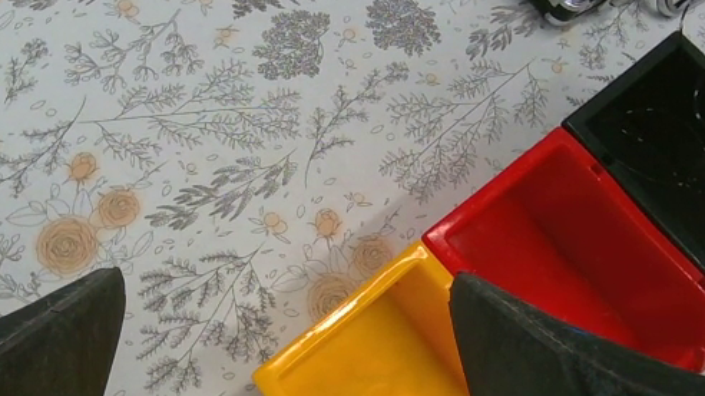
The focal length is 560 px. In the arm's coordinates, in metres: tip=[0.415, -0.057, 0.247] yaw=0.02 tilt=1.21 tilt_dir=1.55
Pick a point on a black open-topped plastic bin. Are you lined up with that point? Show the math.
Black open-topped plastic bin: at (655, 126)
Spot straight below the gripper: (255, 360)
Offset right in the image ≈ 0.294 m
Offset up in the image ≈ 0.172 m
Image right, in the arm's axes = (cos(yaw), sin(yaw)) = (cos(0.02), sin(0.02)) = (1.000, 0.020)
Image up, in the arm's axes = (-sin(yaw), cos(yaw)) = (-0.020, 1.000)
Move = offset right × image right + offset up × image up = 0.294 × (1.000, 0.020) + 0.172 × (-0.020, 1.000) = (0.291, 0.178) m
New position = tip + move = (0.415, -0.057) + (0.291, 0.178) = (0.706, 0.121) m
Length of the move = √(0.291² + 0.178²) = 0.341 m
Lined up (within 0.02 m)? 0.341 ≥ 0.02, so no
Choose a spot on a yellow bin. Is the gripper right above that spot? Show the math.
Yellow bin: at (368, 388)
Spot straight below the gripper: (255, 360)
Offset right in the image ≈ 0.073 m
Offset up in the image ≈ -0.015 m
Image right, in the arm's axes = (cos(yaw), sin(yaw)) = (cos(0.02), sin(0.02)) = (1.000, 0.020)
Image up, in the arm's axes = (-sin(yaw), cos(yaw)) = (-0.020, 1.000)
Move = offset right × image right + offset up × image up = 0.073 × (1.000, 0.020) + (-0.015) × (-0.020, 1.000) = (0.073, -0.014) m
New position = tip + move = (0.415, -0.057) + (0.073, -0.014) = (0.488, -0.071) m
Length of the move = √(0.073² + (-0.014)²) = 0.074 m
Lined up (within 0.02 m)? 0.074 ≥ 0.02, so no
